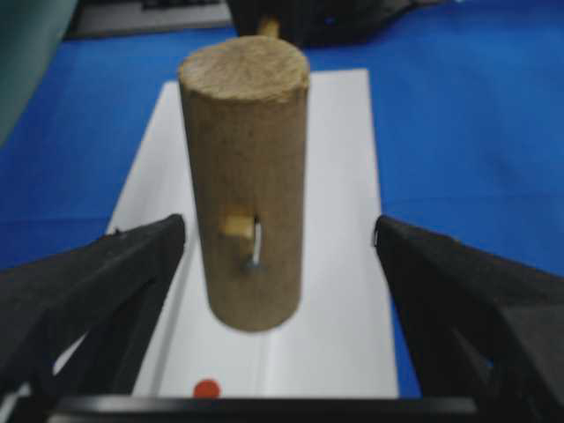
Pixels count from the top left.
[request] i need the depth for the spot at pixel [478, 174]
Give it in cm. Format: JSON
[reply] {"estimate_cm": 47.6}
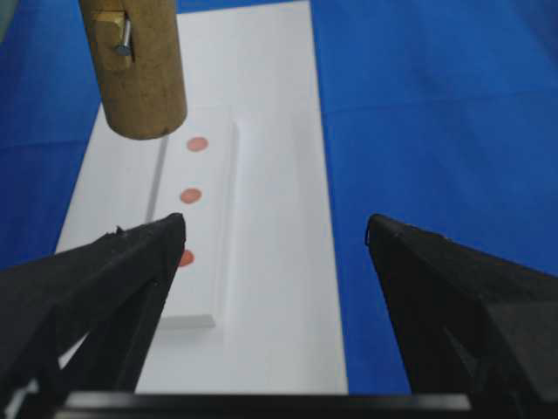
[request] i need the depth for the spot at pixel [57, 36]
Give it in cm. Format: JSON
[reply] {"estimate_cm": 68.3}
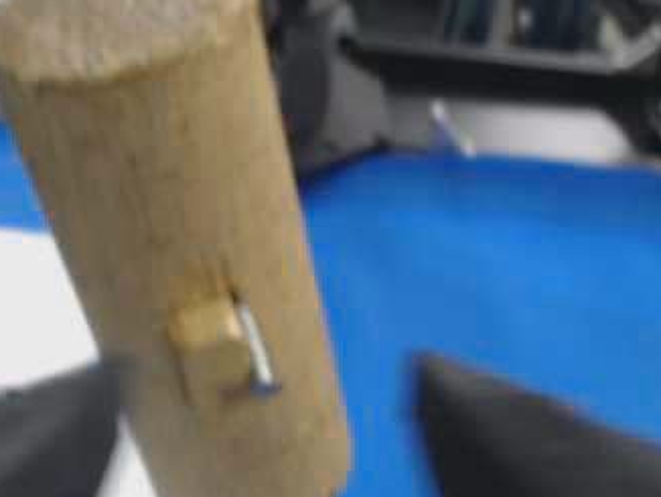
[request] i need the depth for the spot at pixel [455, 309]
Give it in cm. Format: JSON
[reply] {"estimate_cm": 67.7}
